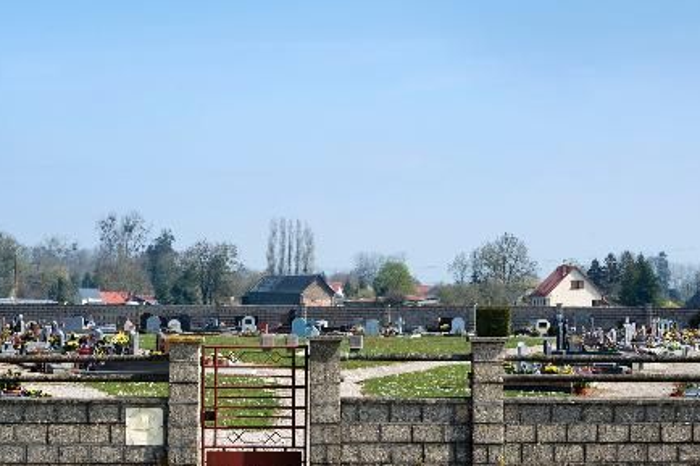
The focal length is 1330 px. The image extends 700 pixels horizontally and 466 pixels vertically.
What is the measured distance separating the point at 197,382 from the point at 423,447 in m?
2.63

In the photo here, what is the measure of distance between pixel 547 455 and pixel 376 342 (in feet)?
151

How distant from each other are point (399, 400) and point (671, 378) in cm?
307

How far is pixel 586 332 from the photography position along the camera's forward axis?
224 feet

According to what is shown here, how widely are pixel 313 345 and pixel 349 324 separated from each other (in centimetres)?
6069

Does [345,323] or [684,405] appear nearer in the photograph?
[684,405]

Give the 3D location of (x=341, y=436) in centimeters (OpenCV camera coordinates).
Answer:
(-10, 227, 1481)

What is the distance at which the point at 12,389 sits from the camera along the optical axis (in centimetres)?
2743

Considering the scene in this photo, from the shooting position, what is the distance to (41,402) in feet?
48.2

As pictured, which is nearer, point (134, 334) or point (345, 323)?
point (134, 334)

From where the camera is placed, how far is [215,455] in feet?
50.6

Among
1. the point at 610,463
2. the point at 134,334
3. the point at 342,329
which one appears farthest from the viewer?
the point at 342,329

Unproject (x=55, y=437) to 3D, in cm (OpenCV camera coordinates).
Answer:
(-328, 228, 1472)

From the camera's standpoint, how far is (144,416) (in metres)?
14.8

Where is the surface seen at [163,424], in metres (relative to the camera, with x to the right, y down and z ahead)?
(-2.09, 2.15, 14.86)

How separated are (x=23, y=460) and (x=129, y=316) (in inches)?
2459

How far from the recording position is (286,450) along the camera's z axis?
15.8 metres

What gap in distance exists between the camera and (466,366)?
136ft

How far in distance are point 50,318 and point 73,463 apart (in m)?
62.8

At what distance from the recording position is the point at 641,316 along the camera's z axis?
78113mm

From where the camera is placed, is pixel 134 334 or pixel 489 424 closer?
pixel 489 424

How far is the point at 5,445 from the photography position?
1471 centimetres

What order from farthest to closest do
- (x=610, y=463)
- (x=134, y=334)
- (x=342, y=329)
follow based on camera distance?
(x=342, y=329) → (x=134, y=334) → (x=610, y=463)
